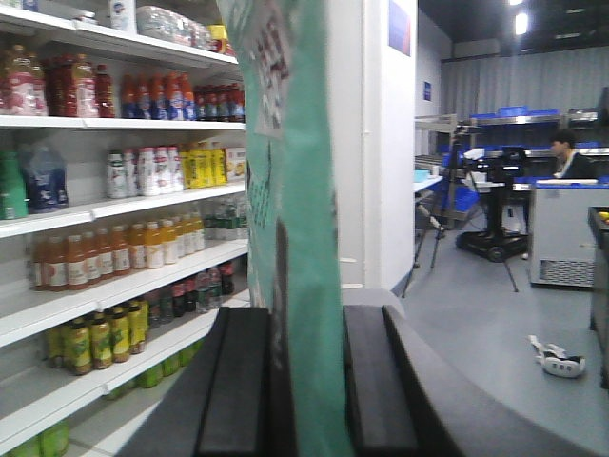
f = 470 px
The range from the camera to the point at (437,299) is 340 cm.
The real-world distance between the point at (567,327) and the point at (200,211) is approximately 225 cm.
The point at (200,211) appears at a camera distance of 234 cm.
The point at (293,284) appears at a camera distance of 9 cm.
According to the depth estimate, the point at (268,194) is 11 cm from the camera.
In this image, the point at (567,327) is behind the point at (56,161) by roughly 131 cm.
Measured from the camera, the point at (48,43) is 155 cm away.
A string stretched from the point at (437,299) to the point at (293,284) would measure 350 cm.
